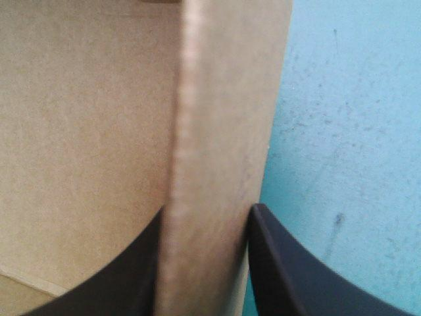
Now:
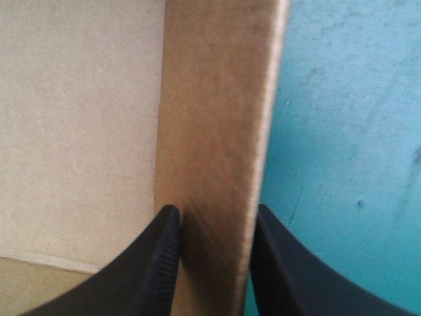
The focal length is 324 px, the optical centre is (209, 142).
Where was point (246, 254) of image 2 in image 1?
[214, 240]
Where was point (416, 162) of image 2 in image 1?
[337, 223]
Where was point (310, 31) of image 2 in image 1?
[274, 131]
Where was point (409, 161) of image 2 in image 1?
[332, 222]
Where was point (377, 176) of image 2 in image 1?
[311, 230]
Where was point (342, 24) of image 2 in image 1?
[293, 129]
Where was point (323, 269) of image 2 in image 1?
on the gripper
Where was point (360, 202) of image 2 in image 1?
hidden
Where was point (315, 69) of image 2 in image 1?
[275, 154]
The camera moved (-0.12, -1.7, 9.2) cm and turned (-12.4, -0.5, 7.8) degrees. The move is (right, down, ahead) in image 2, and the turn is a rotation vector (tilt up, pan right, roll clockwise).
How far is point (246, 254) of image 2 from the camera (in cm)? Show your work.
In image 1: (214, 240)
Lens distortion: small
With the camera's turn undone = (214, 240) rotated by (12.4, 0.5, -7.8) degrees = (225, 166)
Disparity in y = 166 - 254 = -88 px
Pixels from centre = 166 - 142 = 24 px
Depth = (focal length * move down - pixels from centre * move ahead) / disparity = (324 * (-1.7) - 24 * 9.2) / (-88) = (-550.8 - 220.8) / (-88) = -771.6 / (-88) = 8.8 cm
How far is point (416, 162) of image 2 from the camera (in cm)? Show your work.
In image 1: (337, 223)
Lens distortion: small
With the camera's turn undone = (337, 223) rotated by (12.4, 0.5, -7.8) degrees = (342, 134)
Disparity in x = 342 - 416 = -74 px
Pixels from centre = 342 - 209 = 133 px
Depth = (focal length * move right - pixels from centre * move ahead) / disparity = (324 * (-0.12) - 133 * 9.2) / (-74) = (-38.88 - 1223.6) / (-74) = -1262.48 / (-74) = 17.1 cm
